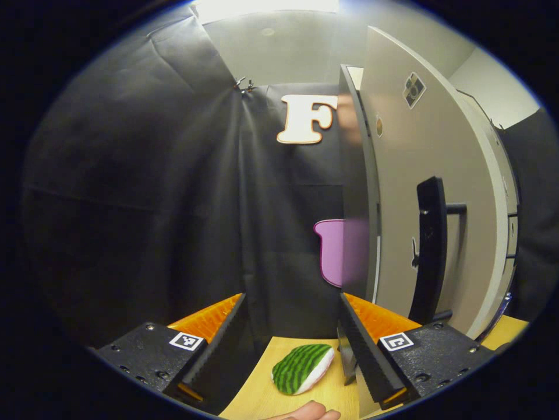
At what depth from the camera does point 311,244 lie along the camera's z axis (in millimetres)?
688

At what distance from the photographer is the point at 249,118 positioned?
2.467ft

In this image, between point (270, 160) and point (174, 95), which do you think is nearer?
point (174, 95)

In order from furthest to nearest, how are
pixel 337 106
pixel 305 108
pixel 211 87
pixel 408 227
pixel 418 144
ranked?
pixel 305 108 → pixel 337 106 → pixel 211 87 → pixel 408 227 → pixel 418 144

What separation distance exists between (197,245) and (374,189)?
1.466 feet

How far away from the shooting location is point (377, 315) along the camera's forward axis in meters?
0.092

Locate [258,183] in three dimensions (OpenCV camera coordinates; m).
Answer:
(-0.082, -0.119, 0.726)

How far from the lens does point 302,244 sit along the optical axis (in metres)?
0.694

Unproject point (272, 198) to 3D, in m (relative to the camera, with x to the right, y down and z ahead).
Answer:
(-0.026, -0.052, 0.716)

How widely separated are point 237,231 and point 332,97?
0.777 meters

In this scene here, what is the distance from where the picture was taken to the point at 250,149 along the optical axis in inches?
28.88

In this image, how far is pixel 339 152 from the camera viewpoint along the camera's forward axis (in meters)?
0.669

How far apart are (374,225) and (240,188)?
0.506 m

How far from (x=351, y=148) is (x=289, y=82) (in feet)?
2.222

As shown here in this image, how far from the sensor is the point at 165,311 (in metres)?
0.297

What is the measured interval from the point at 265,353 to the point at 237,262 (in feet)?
1.623

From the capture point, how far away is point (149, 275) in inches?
11.26

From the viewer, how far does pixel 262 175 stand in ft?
2.378

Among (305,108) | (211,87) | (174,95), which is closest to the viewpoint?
(174,95)

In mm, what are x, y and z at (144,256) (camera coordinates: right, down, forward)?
(-267, 100, 285)

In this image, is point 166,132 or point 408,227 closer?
point 408,227

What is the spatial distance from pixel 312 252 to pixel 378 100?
60.4 cm

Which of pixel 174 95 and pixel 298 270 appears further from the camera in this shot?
pixel 298 270
